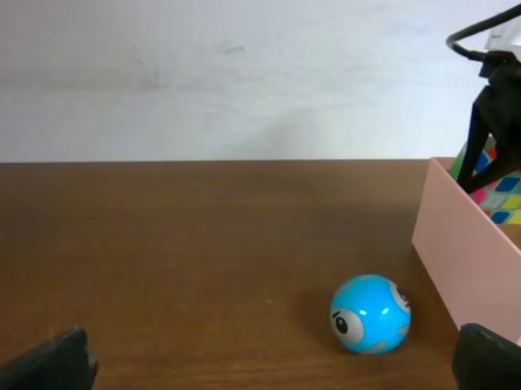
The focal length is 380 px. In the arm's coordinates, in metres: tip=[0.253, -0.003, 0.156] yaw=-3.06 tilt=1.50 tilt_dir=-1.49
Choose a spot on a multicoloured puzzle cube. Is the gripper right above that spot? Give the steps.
Multicoloured puzzle cube: pixel (508, 199)
Where the gripper would land: below the picture
Error right in the picture ≈ 0.203 m
Error up in the picture ≈ 0.226 m
Picture right, in the arm's axes = (cos(yaw), sin(yaw)) = (cos(-3.06), sin(-3.06)) = (-0.997, -0.082)
Picture up, in the arm's axes = (-sin(yaw), cos(yaw)) = (0.082, -0.997)
Move = error right × picture right + error up × picture up = 0.203 × (-0.997, -0.082) + 0.226 × (0.082, -0.997) = (-0.184, -0.242) m
Target = tip + move = (0.253, -0.003) + (-0.184, -0.242) = (0.069, -0.245) m
Length of the move = √((-0.184)² + (-0.242)²) = 0.304 m
Lined up (within 0.02 m)? 0.304 ≥ 0.02, so no
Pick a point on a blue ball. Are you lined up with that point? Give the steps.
Blue ball: pixel (371, 312)
Where the gripper would land: below the picture
Error right in the picture ≈ 0.068 m
Error up in the picture ≈ 0.129 m
Picture right, in the arm's axes = (cos(yaw), sin(yaw)) = (cos(-3.06), sin(-3.06)) = (-0.997, -0.082)
Picture up, in the arm's axes = (-sin(yaw), cos(yaw)) = (0.082, -0.997)
Move = error right × picture right + error up × picture up = 0.068 × (-0.997, -0.082) + 0.129 × (0.082, -0.997) = (-0.057, -0.134) m
Target = tip + move = (0.253, -0.003) + (-0.057, -0.134) = (0.196, -0.137) m
Length of the move = √((-0.057)² + (-0.134)²) = 0.146 m
Lined up (within 0.02 m)? 0.146 ≥ 0.02, so no
